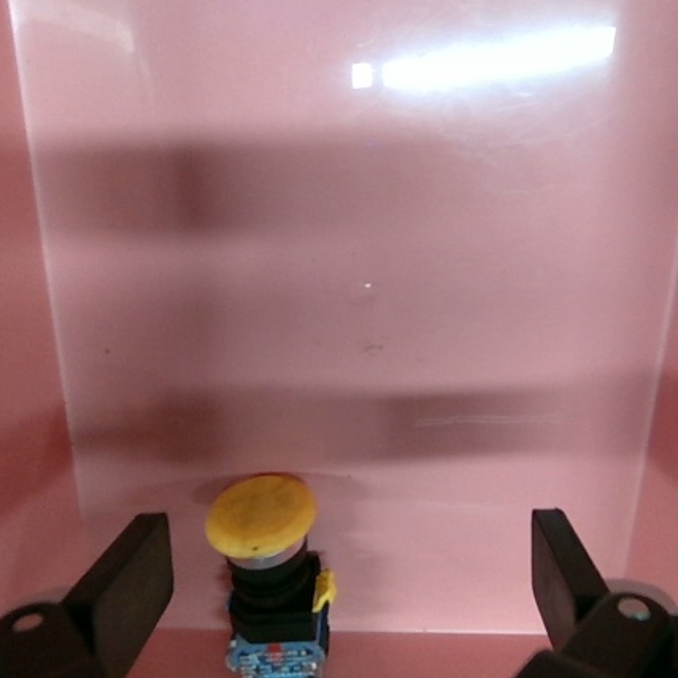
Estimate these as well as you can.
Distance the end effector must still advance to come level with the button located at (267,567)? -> The approach depth from the fingertips to the button located at (267,567) is about 4.3 cm.
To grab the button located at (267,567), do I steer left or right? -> With the gripper as reference, the button located at (267,567) sits to the left.
